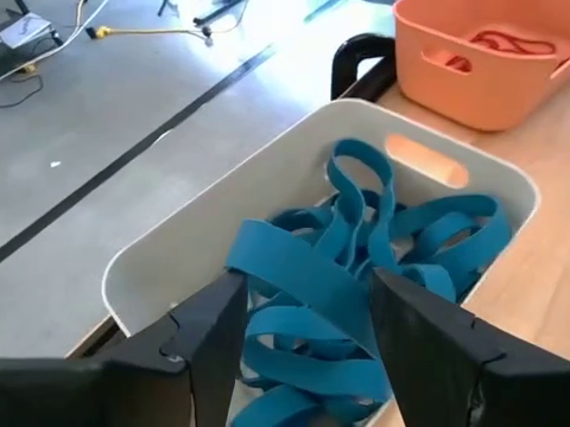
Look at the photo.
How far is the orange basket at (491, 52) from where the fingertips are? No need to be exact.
around 27 centimetres
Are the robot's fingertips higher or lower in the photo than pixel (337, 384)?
higher
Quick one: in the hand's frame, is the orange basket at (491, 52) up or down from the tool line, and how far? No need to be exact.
up 7 centimetres
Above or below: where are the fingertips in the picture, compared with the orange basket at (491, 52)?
below
